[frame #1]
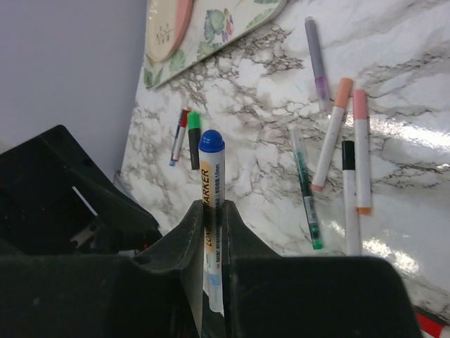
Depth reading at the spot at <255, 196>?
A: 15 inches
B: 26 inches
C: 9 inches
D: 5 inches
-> A
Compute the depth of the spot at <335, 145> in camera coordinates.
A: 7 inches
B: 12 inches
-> B
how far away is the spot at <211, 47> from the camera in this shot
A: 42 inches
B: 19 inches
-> B
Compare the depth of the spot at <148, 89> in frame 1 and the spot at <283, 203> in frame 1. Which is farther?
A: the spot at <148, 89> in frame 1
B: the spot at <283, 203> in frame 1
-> A
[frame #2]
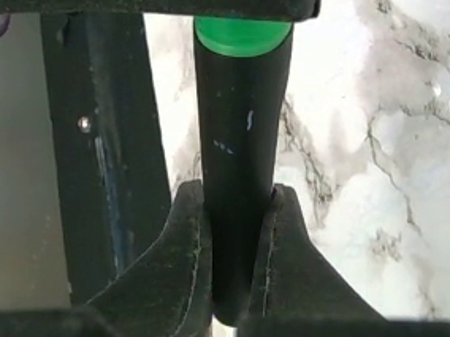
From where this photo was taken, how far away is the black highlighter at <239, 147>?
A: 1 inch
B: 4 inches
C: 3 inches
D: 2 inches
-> B
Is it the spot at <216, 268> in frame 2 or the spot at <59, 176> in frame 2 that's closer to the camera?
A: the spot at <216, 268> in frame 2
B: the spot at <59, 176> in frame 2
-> A
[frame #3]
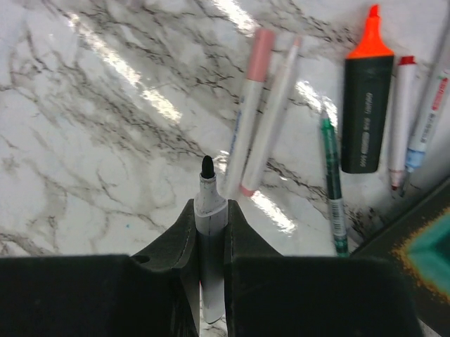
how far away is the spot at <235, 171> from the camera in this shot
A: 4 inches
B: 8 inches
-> B
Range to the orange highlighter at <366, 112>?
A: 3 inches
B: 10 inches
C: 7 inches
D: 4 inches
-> C
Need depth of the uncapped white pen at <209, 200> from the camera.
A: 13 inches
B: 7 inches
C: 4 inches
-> C
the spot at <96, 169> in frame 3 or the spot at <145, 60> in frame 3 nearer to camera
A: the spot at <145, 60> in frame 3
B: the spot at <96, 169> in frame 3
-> A
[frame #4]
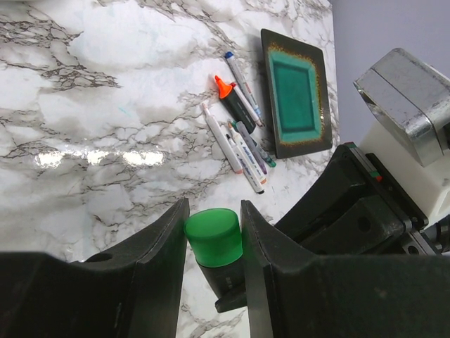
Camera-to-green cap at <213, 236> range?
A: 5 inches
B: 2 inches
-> A
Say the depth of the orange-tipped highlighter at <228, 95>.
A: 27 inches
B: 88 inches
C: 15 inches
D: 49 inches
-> C
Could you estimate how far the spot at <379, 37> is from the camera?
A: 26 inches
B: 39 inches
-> A
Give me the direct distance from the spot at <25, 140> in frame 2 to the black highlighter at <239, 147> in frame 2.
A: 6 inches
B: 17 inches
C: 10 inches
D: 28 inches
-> B
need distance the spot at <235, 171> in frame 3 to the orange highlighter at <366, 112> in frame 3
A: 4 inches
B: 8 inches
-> A
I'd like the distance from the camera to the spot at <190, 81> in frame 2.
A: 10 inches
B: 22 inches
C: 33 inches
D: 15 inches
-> D
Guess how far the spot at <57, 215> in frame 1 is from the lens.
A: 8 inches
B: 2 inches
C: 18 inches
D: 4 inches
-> A
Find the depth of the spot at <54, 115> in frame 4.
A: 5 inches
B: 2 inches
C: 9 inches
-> C
